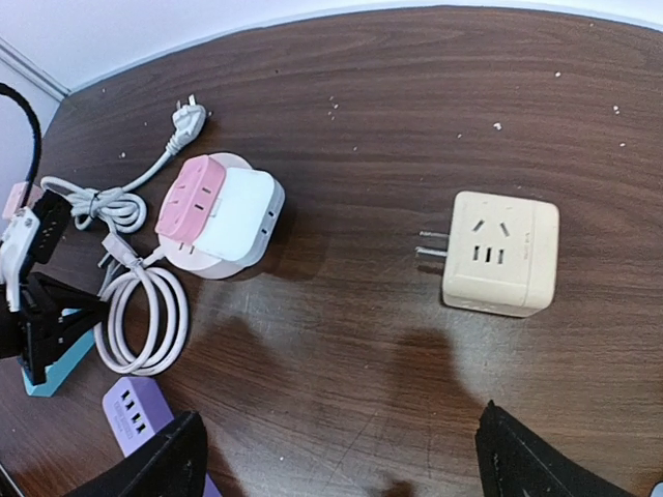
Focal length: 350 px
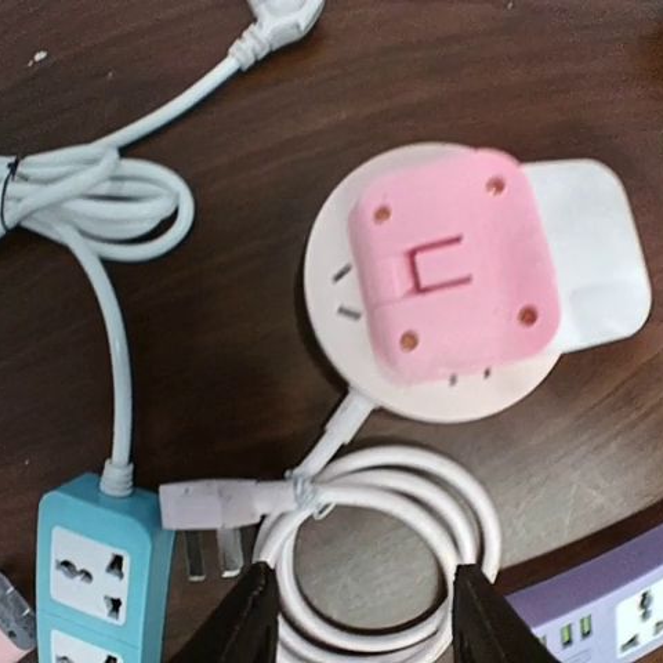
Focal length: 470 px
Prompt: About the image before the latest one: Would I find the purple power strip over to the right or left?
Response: left

